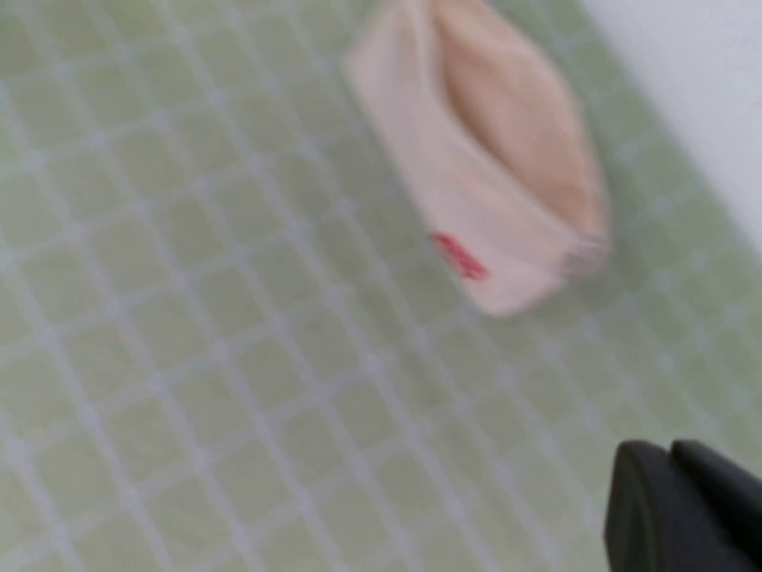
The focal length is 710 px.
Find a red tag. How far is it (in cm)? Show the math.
Position in the image: (461, 259)
Endpoints: (435, 232), (481, 279)
Span in the image = sqrt((481 - 435)**2 + (279 - 232)**2) = 66 px
Real span ~ 4.3 cm
Distance from the camera = focal length * real span / span in the image = 710 * 4.3 / 66 = 46.3 cm
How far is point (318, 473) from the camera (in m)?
0.42
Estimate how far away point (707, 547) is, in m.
0.08
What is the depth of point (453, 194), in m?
0.42
